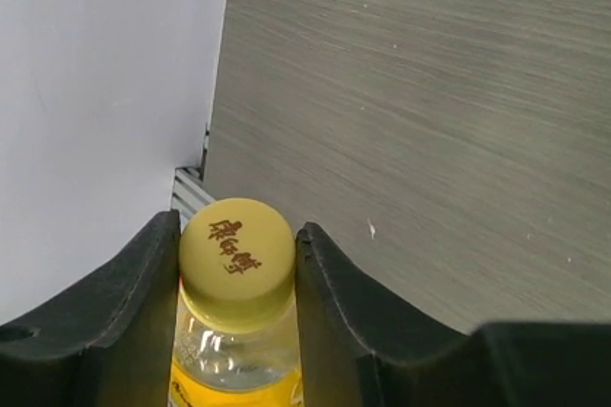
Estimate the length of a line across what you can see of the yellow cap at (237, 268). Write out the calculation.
Physical size ≈ 3.4 cm
Opposite edges: (237, 199), (237, 331)
Size in the image = 331 - 199 = 132 px
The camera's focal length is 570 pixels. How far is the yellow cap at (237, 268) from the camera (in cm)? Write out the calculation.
Depth = focal length × physical size / size in the image = 570 × 3.4 / 132 = 14.7 cm
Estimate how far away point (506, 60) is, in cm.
45.7
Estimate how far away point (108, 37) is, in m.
0.765
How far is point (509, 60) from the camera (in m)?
0.455
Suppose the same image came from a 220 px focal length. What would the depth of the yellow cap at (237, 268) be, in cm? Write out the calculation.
Depth = focal length × physical size / size in the image = 220 × 3.4 / 132 = 5.7 cm
